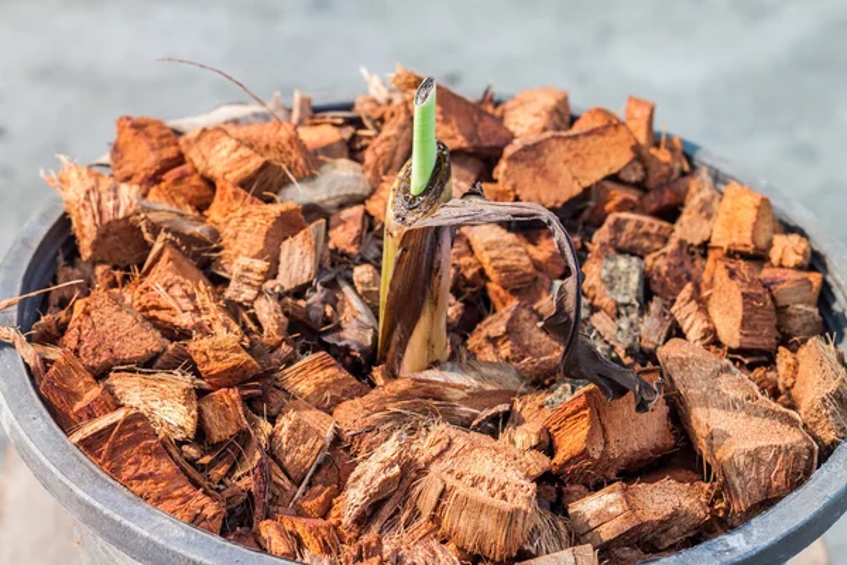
Is the breadth of the reddish brown bark piece at (737, 427) smaller than 7 cm?

Yes.

how long the plant stem at (424, 136) in real life
(Unit: cm)

3.9 cm.

Please report the distance between the lens and the plant stem at (424, 136). (Unit: cm)

47.2 cm.

What is the length of the reddish brown bark piece at (737, 427) at its widest or tallest, whichever is longer in cm?

6.6 cm.

what's the real distance the plant stem at (424, 136) to the reddish brown bark piece at (737, 427)
(Unit: cm)

14.6 cm.

Estimate depth: the reddish brown bark piece at (737, 427). (Unit: cm)

49.3 cm.

